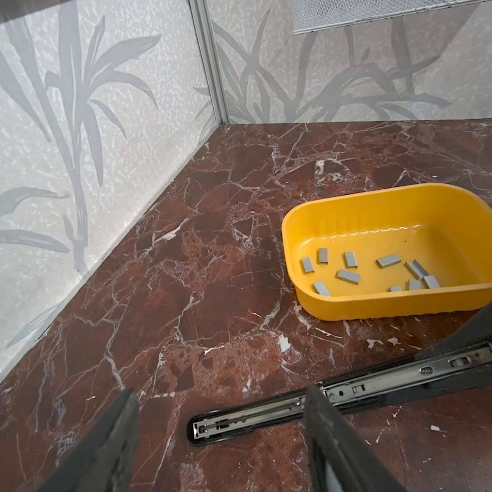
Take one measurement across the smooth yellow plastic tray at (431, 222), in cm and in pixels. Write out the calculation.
Real size ≈ 17.1 cm
Edges: (399, 188), (410, 315)
Size in pixels = √((410 - 399)² + (315 - 188)²) = 127 px
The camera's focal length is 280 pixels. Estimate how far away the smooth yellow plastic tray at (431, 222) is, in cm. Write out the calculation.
Depth = focal length · real size / size in pixels = 280 · 17.1 / 127 = 37.7 cm
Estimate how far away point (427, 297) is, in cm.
28.7
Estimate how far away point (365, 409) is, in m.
0.259
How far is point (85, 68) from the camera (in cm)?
49.6
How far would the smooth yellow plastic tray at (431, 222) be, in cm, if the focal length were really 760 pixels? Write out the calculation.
Depth = focal length · real size / size in pixels = 760 · 17.1 / 127 = 102.3 cm
